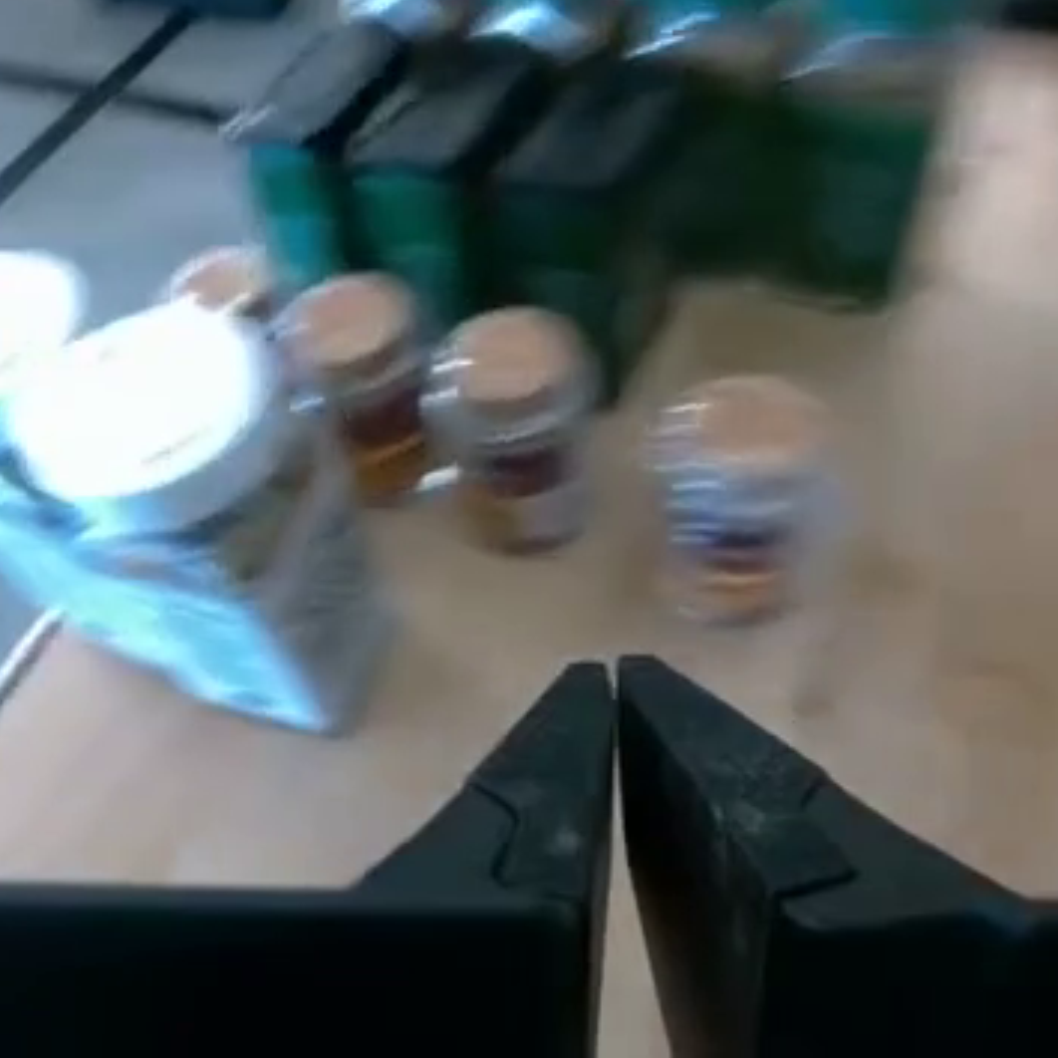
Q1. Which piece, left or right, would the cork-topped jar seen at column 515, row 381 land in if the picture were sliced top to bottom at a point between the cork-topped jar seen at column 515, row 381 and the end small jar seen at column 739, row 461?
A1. left

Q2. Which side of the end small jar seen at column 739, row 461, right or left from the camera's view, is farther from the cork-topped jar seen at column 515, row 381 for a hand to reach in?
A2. right

